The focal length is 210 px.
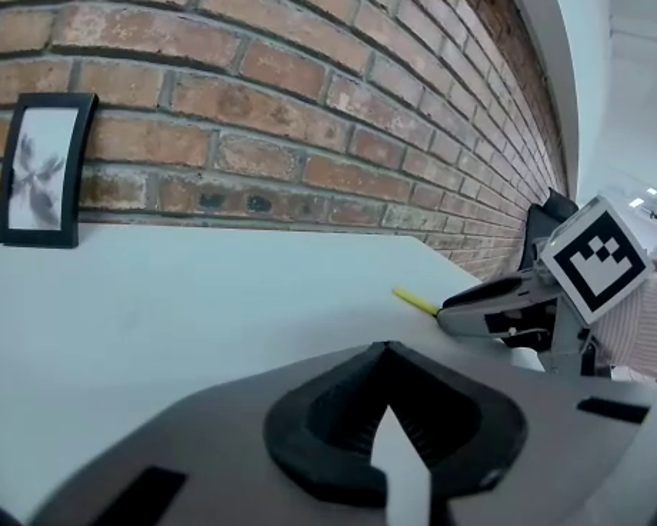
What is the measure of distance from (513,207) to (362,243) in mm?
889

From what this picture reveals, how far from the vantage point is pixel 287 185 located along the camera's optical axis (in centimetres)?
29.7

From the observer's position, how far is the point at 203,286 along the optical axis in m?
0.200

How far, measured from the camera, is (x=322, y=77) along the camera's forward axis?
22.5 cm

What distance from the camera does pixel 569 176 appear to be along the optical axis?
3.315 ft

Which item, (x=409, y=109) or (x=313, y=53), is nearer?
(x=313, y=53)

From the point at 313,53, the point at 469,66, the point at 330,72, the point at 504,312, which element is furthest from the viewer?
the point at 469,66

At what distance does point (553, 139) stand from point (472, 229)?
0.852 meters

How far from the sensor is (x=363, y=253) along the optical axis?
0.337 meters

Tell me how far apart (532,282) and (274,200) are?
0.320 meters

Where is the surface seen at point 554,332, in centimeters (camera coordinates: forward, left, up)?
(10.5, -16.4, -6.1)

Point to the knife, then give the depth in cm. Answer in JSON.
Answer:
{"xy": [414, 300], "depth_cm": 24.7}

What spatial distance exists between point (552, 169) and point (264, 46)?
5.317ft

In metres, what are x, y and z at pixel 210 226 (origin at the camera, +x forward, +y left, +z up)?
(0.283, 0.160, 0.045)

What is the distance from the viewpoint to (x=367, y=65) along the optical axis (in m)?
0.230

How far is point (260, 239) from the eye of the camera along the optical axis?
29.6 cm

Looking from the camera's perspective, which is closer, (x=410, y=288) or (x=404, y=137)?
(x=410, y=288)

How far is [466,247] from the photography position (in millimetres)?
667
